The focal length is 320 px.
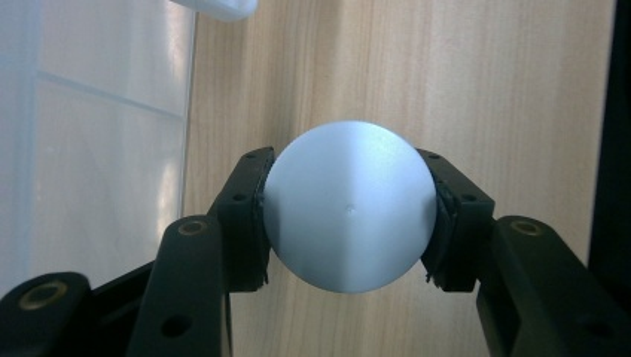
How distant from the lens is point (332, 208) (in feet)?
0.28

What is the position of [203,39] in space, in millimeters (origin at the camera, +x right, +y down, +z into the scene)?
(-54, -68, 156)

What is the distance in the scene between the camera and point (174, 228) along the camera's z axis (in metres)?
0.07

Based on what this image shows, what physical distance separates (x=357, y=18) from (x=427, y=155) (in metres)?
0.08

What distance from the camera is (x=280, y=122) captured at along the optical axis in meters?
0.16

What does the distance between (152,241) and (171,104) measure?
70 mm

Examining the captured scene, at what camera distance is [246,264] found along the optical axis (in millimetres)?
82

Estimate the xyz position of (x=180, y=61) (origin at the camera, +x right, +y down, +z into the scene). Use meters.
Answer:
(-0.066, -0.057, 0.157)

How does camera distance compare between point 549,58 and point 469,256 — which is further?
point 549,58

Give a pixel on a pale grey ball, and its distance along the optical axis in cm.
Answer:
(350, 206), 8.4 cm

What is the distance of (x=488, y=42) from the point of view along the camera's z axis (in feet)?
0.49

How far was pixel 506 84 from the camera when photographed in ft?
0.50

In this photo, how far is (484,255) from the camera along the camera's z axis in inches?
3.14

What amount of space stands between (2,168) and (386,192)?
195mm

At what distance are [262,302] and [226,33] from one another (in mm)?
134

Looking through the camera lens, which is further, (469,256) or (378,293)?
(378,293)

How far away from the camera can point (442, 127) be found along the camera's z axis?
0.15m
